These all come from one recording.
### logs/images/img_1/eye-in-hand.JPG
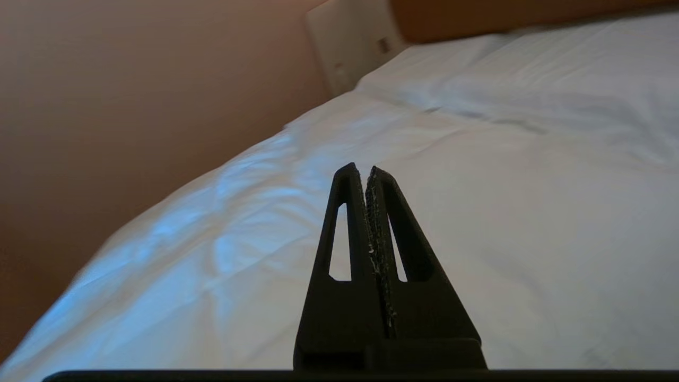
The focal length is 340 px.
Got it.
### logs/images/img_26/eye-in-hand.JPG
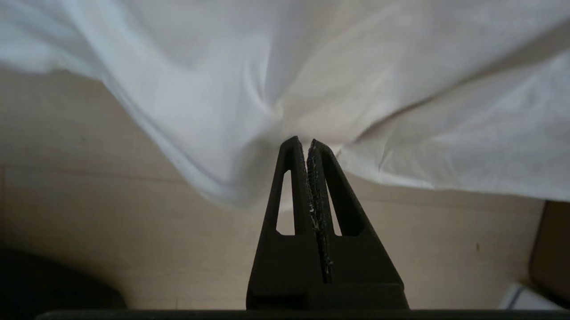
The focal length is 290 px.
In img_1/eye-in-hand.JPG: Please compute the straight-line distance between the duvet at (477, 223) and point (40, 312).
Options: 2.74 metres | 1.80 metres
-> 2.74 metres
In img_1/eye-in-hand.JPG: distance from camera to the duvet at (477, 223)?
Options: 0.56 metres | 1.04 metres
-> 0.56 metres
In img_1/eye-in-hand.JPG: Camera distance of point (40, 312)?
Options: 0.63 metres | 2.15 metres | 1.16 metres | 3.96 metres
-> 2.15 metres
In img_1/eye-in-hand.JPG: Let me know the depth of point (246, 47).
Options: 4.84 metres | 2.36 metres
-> 2.36 metres
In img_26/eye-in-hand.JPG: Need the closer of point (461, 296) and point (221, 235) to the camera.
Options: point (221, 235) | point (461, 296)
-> point (221, 235)
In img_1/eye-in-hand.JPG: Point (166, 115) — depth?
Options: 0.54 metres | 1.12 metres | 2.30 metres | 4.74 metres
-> 2.30 metres
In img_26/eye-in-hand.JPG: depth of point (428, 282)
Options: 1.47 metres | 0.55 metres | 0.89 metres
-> 0.55 metres
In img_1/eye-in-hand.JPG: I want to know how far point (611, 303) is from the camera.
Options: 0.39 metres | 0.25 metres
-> 0.39 metres
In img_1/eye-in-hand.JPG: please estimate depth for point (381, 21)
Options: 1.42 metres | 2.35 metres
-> 2.35 metres
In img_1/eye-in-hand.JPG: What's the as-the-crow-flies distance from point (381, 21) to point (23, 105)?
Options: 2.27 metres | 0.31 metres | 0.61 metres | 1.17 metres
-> 2.27 metres
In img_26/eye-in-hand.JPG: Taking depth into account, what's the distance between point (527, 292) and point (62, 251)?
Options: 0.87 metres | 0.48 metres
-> 0.87 metres
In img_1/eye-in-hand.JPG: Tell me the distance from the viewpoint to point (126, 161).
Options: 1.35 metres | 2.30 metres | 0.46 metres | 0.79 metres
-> 2.30 metres
